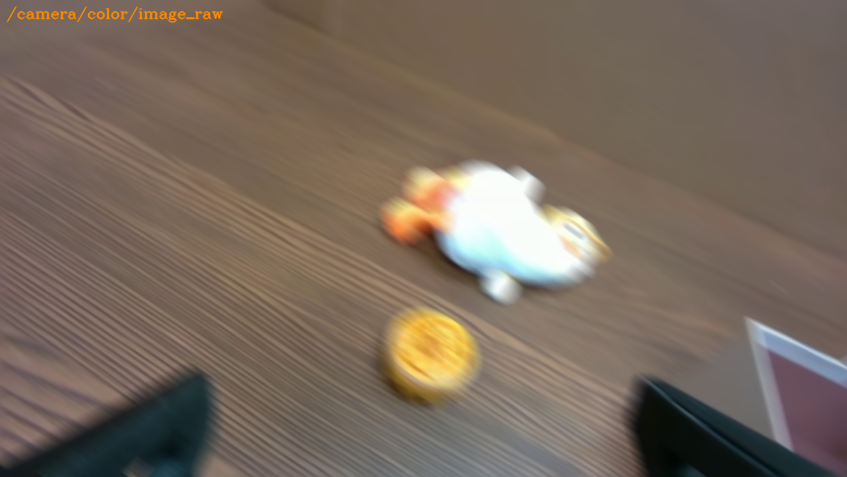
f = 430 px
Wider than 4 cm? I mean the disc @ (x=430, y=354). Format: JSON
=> {"estimate": true}
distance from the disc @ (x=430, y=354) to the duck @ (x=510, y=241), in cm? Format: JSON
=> {"estimate_cm": 10.6}
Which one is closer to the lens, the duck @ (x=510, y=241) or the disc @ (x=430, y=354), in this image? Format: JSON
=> {"estimate": "disc"}
